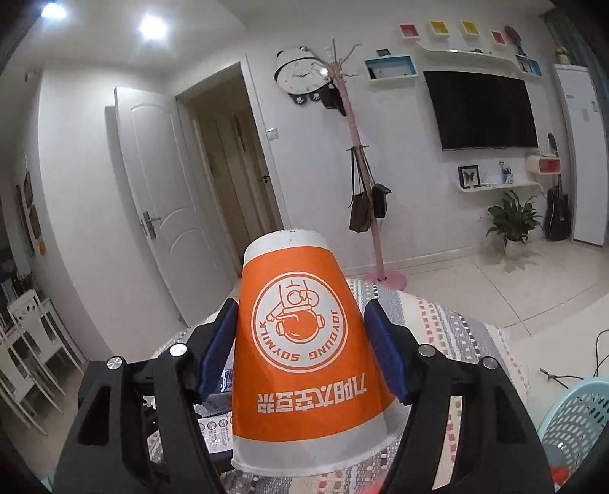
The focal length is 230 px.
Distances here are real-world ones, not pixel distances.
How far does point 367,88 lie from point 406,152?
1.797 ft

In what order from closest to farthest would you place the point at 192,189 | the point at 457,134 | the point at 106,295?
the point at 106,295
the point at 457,134
the point at 192,189

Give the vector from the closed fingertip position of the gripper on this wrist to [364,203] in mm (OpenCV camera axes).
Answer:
(363, -302, 1255)

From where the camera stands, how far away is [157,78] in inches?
56.48

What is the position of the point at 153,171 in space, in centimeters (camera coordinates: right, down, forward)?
(-113.7, -56.9, 143.7)

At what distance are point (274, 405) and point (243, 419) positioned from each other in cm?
1.7

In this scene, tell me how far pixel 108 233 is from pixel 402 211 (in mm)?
2050

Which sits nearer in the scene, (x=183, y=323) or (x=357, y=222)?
(x=357, y=222)

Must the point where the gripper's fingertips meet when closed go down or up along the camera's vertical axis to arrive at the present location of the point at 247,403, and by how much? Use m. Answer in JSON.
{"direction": "down", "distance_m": 0.028}

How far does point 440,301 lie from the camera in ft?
4.196

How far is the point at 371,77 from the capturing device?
127.6 centimetres

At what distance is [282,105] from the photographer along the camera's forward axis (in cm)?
152.5

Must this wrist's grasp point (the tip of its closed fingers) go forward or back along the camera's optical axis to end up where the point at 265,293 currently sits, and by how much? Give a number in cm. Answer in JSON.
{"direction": "back", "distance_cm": 2.3}

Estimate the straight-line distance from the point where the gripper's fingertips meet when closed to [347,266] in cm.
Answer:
180.8

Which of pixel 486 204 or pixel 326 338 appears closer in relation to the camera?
pixel 326 338

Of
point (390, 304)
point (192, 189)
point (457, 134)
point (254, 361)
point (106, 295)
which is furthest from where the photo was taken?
point (192, 189)

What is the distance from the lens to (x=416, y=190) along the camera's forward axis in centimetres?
156.2

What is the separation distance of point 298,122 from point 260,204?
1.923 m

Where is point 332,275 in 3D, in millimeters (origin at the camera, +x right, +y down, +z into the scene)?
(14, 14, 118)

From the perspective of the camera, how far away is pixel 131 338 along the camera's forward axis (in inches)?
44.05

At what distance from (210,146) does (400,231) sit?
255.0 cm

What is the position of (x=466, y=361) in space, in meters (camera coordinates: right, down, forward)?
(0.187, 0.132, 0.199)

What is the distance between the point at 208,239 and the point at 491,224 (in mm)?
2538

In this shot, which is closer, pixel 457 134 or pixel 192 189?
pixel 457 134

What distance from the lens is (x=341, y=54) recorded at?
119.5cm

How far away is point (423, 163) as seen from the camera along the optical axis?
1.475 meters

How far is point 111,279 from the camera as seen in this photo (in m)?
1.069
